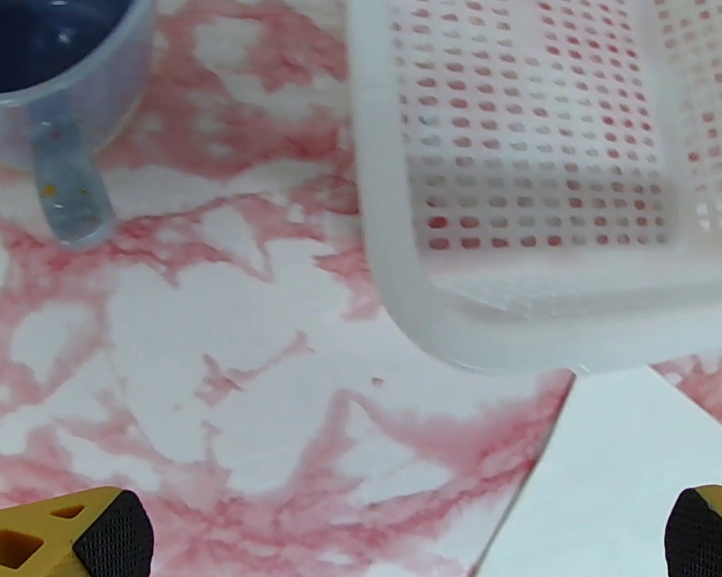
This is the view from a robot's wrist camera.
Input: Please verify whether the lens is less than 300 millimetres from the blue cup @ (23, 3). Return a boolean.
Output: True
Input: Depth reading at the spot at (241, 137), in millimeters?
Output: From where the picture was taken, the spot at (241, 137) is about 249 millimetres away.
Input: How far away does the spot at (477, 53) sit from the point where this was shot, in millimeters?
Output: The camera sees the spot at (477, 53) at a depth of 288 millimetres.
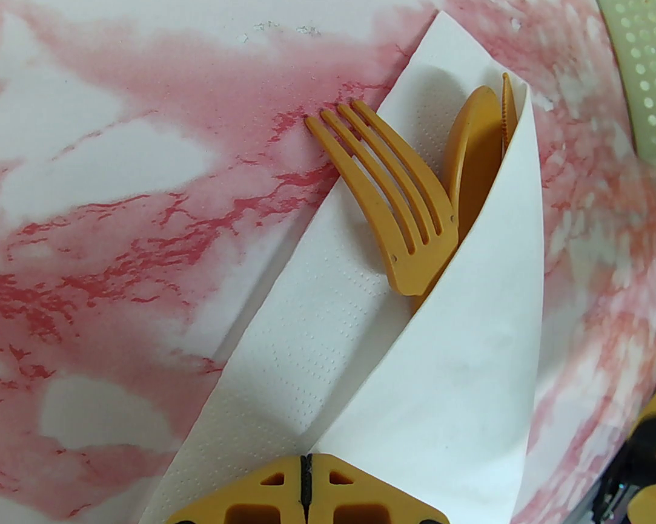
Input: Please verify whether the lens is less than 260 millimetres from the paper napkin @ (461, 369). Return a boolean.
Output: True
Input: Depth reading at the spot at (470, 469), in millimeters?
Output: From where the picture was taken, the spot at (470, 469) is about 120 millimetres away.
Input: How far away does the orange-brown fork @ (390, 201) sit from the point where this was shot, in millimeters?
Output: The camera sees the orange-brown fork @ (390, 201) at a depth of 89 millimetres.
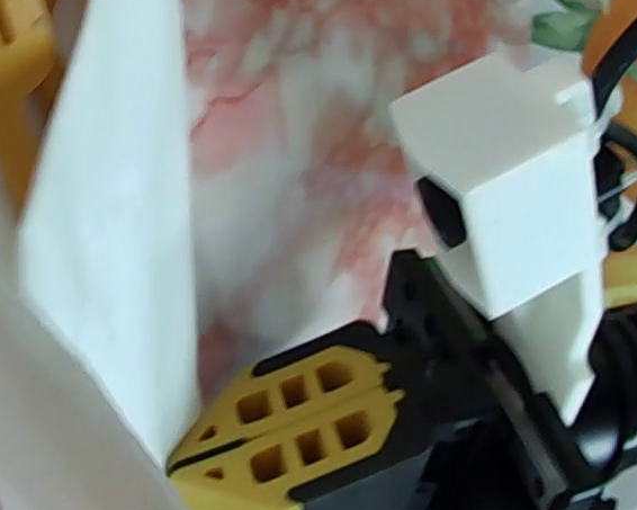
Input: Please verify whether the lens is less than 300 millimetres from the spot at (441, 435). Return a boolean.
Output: True
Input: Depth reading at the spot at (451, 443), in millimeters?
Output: From where the picture was taken, the spot at (451, 443) is about 197 millimetres away.
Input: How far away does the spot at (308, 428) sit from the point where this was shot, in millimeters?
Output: The camera sees the spot at (308, 428) at a depth of 195 millimetres.
